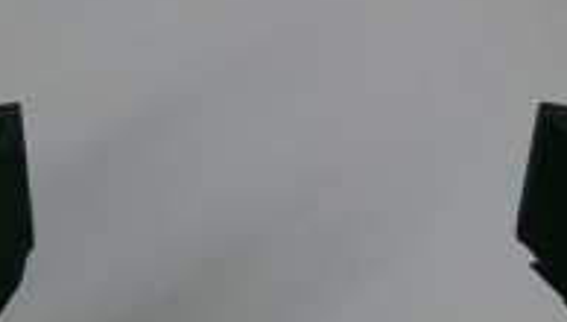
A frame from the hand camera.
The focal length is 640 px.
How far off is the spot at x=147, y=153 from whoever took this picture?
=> Estimated at 23.5 cm.
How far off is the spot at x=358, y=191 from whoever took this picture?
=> Estimated at 24.8 cm.
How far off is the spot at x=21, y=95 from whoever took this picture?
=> Estimated at 23.4 cm.
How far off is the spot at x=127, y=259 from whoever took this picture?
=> Estimated at 21.5 cm.
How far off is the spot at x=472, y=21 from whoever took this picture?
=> Estimated at 30.5 cm.
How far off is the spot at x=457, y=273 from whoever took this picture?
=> Estimated at 24.2 cm.
